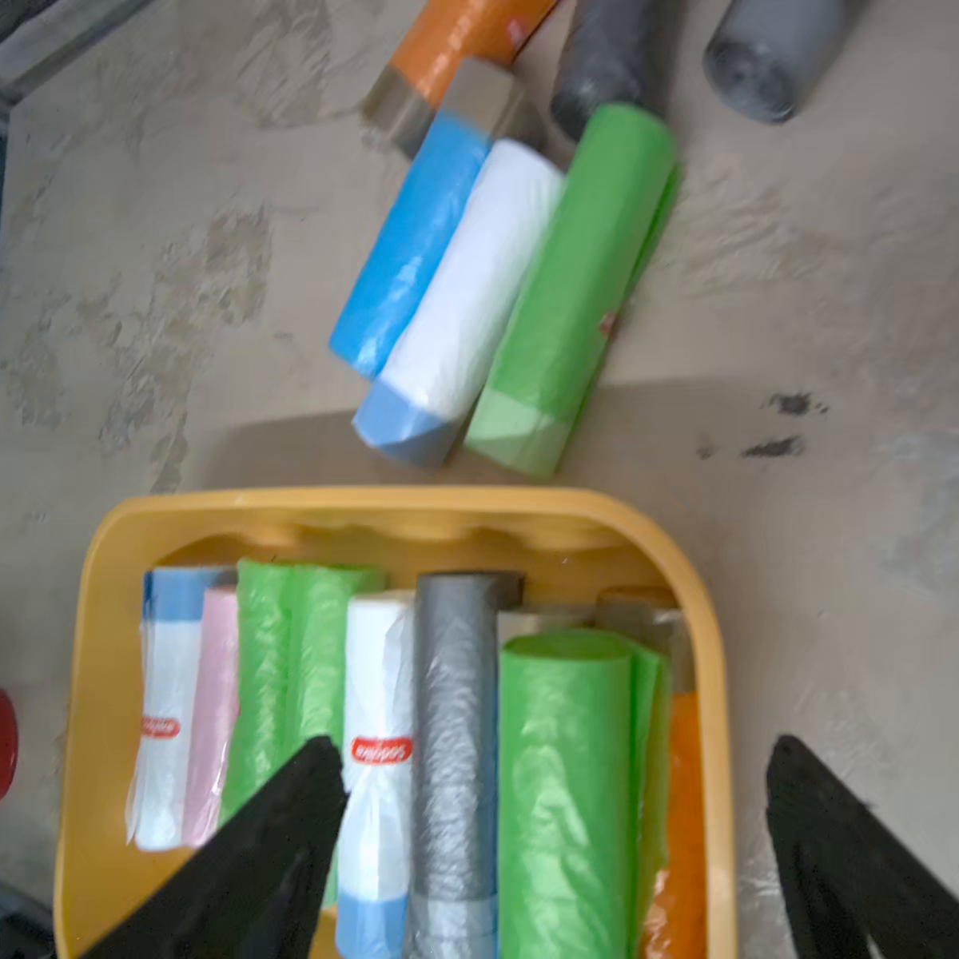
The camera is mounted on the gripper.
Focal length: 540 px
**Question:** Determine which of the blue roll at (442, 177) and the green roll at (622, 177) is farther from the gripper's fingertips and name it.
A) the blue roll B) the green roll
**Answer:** A

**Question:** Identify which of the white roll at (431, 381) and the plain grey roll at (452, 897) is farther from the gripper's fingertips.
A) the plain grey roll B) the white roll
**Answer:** B

